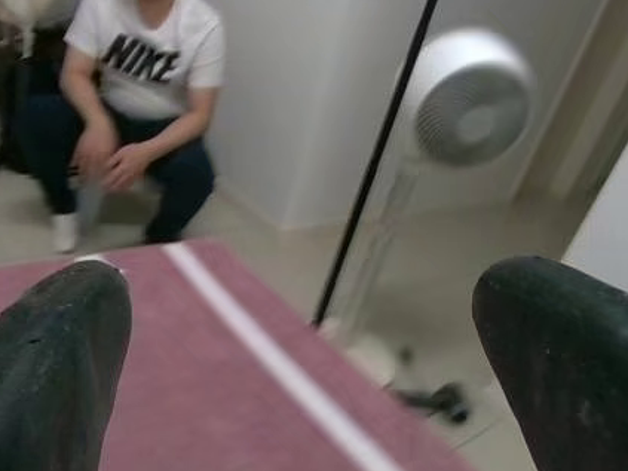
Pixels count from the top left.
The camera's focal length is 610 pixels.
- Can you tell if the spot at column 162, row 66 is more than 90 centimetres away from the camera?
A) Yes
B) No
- A
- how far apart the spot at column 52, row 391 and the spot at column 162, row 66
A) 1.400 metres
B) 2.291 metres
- A
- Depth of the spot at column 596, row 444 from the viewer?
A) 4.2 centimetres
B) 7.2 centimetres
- B
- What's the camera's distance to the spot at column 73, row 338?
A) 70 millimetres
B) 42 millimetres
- A
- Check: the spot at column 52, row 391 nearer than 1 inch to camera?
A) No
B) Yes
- A
